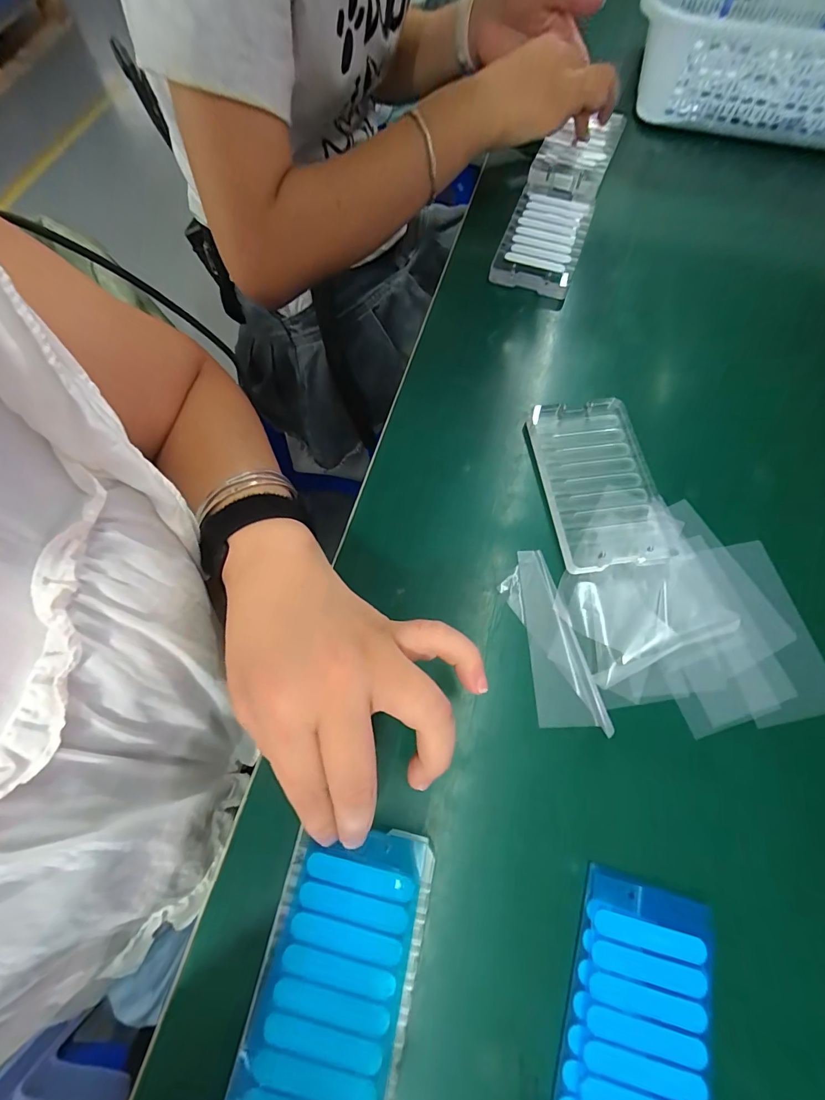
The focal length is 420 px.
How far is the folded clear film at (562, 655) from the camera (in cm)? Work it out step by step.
Opposite edges: (532, 550), (607, 737)
Real size: about 11.8 cm
Size in the image = sqrt((607 - 532)^2 + (737 - 550)^2) = 201 px
Distance from the camera = focal length * real size / size in the image = 420 * 11.8 / 201 = 24.7 cm
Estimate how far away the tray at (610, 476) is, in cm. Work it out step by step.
Opposite edges: (590, 402), (636, 564)
Real size: about 11.3 cm
Size in the image = sqrt((636 - 590)^2 + (564 - 402)^2) = 168 px
Distance from the camera = focal length * real size / size in the image = 420 * 11.3 / 168 = 28.2 cm
